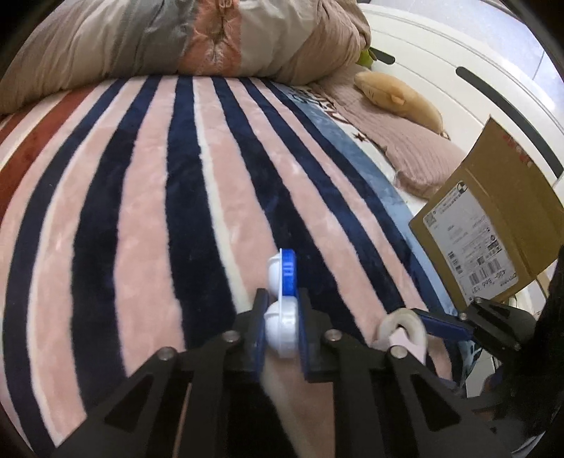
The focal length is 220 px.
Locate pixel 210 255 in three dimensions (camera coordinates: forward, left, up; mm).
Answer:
(126, 43, -10)

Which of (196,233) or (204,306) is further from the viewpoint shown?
(196,233)

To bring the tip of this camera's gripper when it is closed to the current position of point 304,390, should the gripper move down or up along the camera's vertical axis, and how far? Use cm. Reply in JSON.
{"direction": "down", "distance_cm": 4.8}

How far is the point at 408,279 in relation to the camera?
0.600 feet

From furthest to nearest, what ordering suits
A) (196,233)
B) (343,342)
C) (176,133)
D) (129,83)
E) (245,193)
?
1. (129,83)
2. (176,133)
3. (245,193)
4. (196,233)
5. (343,342)

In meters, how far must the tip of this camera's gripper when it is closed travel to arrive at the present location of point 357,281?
0.07

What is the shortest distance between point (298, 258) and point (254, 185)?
0.242ft

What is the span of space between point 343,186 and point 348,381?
21.2 centimetres

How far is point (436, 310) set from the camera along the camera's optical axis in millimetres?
172

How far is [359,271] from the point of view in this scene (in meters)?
0.16

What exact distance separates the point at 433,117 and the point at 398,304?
20.24 inches

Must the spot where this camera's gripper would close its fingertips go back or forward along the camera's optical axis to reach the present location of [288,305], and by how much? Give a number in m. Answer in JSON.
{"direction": "back", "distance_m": 0.032}

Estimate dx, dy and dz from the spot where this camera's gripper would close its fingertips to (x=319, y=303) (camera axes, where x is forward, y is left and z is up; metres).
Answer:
(0.003, -0.025, -0.007)

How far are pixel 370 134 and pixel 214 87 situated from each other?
0.32 meters

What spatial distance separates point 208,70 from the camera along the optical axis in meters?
0.34

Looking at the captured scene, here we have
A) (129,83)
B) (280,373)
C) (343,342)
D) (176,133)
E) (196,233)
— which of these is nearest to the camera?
(343,342)

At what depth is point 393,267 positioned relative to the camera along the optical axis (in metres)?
0.18

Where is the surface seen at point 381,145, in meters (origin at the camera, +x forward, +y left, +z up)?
(0.346, -0.187, 0.174)

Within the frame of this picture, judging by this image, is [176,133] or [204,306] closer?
[204,306]

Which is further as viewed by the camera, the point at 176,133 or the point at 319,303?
the point at 176,133

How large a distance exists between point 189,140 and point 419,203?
0.33 metres

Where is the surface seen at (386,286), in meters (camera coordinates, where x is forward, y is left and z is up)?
(0.166, -0.090, -0.041)

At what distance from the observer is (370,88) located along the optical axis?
1.167 feet

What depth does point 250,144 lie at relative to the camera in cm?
21.8

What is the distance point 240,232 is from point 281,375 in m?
0.09

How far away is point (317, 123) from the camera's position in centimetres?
34.3

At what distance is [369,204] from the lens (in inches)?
9.14
